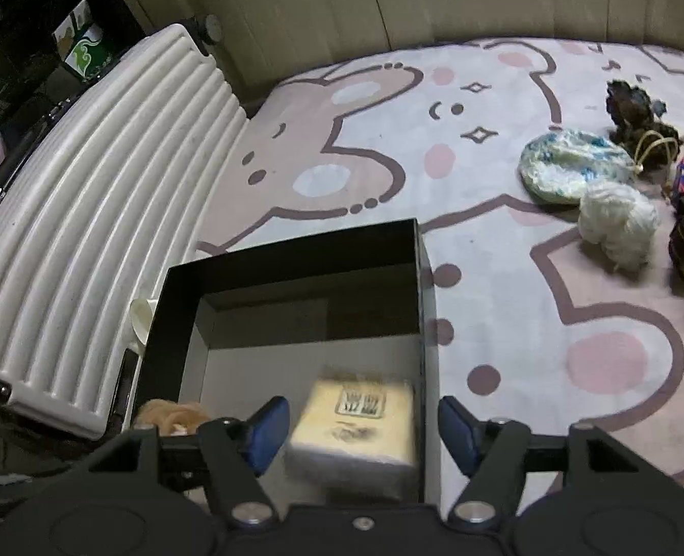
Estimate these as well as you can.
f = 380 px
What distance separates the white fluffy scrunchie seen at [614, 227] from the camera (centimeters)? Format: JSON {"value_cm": 20.9}
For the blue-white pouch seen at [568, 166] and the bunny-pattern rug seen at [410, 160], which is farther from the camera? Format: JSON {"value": "bunny-pattern rug"}
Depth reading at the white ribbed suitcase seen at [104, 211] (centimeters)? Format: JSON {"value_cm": 29.7}
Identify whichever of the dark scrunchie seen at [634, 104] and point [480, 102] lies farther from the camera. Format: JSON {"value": "point [480, 102]"}
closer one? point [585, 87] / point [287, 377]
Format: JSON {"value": "point [287, 377]"}
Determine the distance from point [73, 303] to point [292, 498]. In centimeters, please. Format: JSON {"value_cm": 23.4}
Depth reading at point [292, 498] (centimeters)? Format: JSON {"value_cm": 21.4}
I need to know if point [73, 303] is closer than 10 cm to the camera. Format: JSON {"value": false}
